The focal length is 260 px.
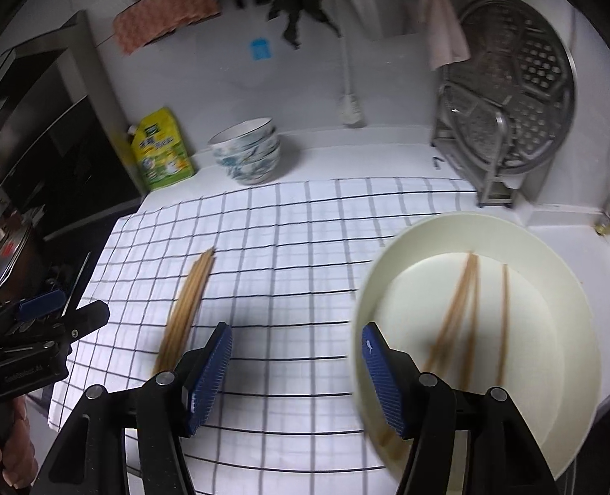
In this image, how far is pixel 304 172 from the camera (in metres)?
0.463

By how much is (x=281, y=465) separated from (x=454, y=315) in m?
0.224

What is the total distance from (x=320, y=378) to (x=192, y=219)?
1.067 ft

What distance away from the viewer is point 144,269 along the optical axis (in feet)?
1.168

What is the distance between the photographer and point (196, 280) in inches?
12.62

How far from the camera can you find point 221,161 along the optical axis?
402 millimetres

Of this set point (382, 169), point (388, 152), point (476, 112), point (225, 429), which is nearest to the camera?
point (225, 429)

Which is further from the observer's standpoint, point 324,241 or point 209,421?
point 324,241

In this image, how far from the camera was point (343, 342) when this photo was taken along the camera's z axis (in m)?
0.249

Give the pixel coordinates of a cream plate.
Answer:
[566,285]

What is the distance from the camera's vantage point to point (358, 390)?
0.477 ft

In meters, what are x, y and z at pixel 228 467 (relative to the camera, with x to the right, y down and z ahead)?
(-0.072, 0.208, 0.168)

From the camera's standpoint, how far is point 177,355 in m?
0.253

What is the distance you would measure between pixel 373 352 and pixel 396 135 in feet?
1.692

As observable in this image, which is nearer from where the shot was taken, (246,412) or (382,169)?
(246,412)

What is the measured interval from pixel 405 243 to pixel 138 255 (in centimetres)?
41.3

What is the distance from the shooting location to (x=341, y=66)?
0.391m

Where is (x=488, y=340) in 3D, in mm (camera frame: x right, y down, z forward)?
(188, 90, 198)
